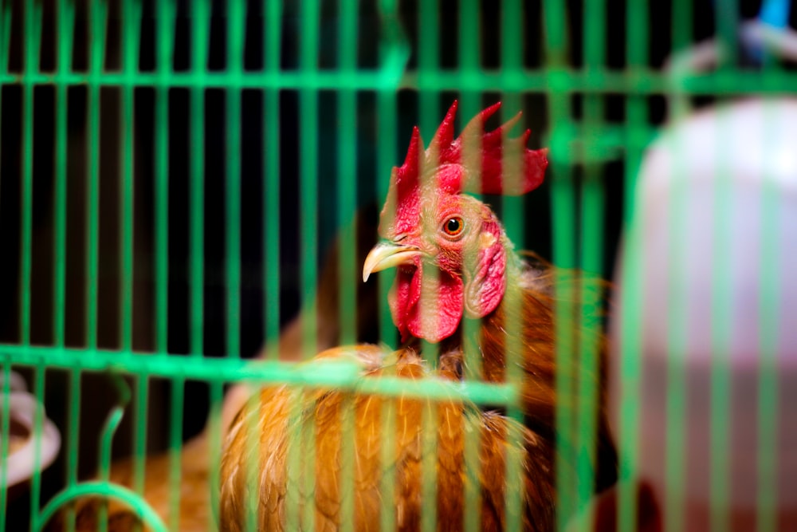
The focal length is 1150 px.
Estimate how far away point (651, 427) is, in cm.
51.6
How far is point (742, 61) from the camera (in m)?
0.510
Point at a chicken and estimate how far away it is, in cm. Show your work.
Position in the image: (481, 271)
Endpoints: (414, 131), (596, 488)
Span in pixels = sqrt((596 - 414)**2 + (488 - 131)**2) = 401 px
Actual span ~ 19.0 cm
Depth = focal length * actual span / span in pixels = 1150 * 19.0 / 401 = 54.5 cm
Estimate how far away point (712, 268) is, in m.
0.496
